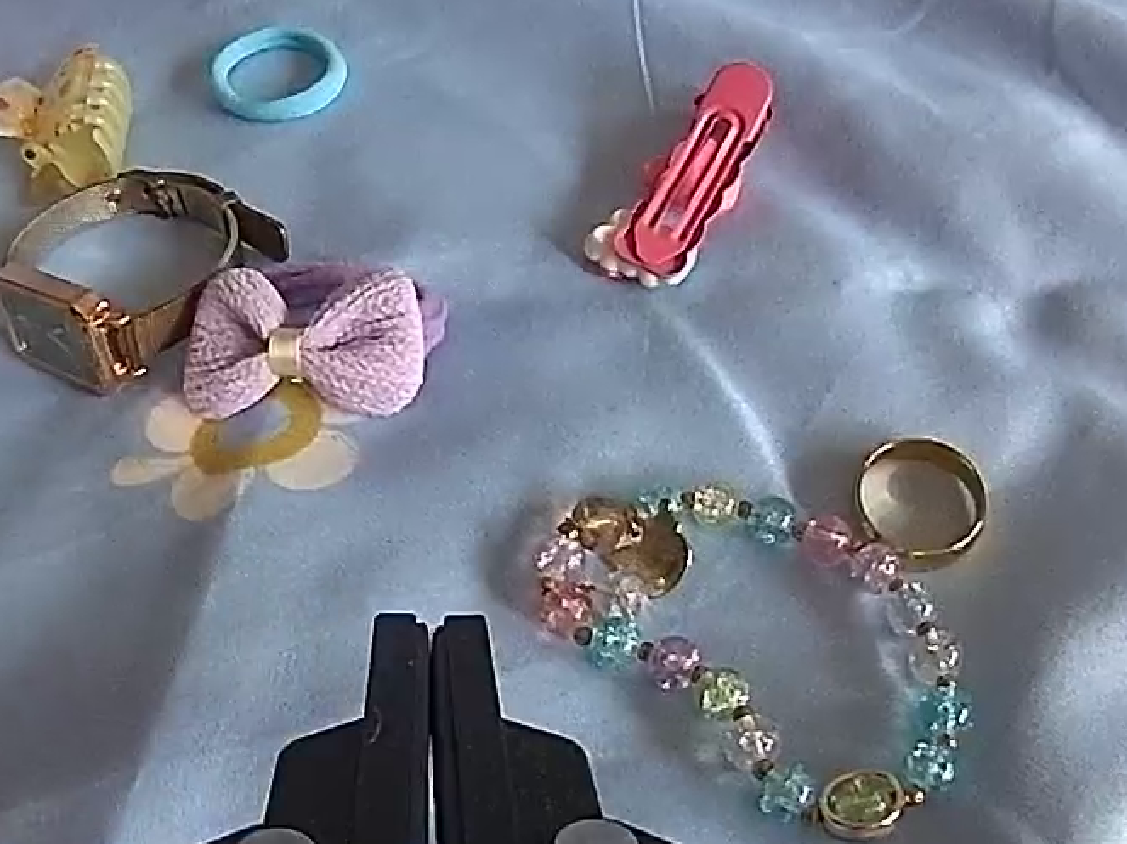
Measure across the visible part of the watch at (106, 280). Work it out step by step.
Real size ≈ 6.0 cm
Edges: (17, 354), (221, 187)
Apparent size = √((221 − 17)² + (354 − 187)²) = 264 px
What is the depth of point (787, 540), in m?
0.157
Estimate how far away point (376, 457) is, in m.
0.183
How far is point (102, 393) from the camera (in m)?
0.209
